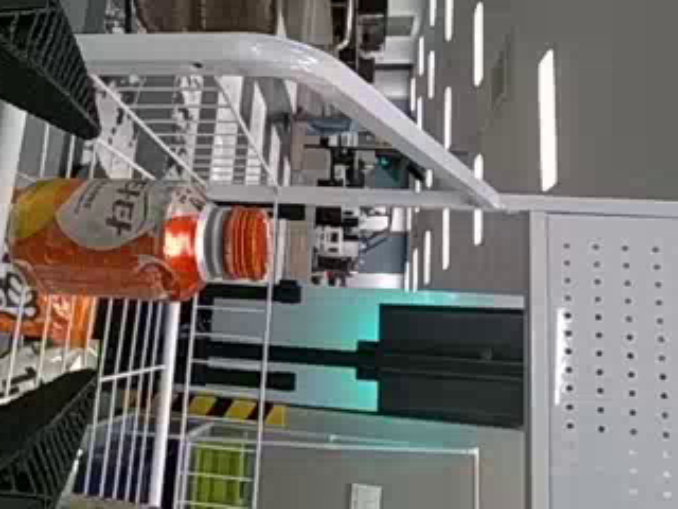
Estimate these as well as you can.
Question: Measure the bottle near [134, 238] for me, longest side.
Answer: 0.130 m

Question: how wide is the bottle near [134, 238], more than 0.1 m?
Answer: No

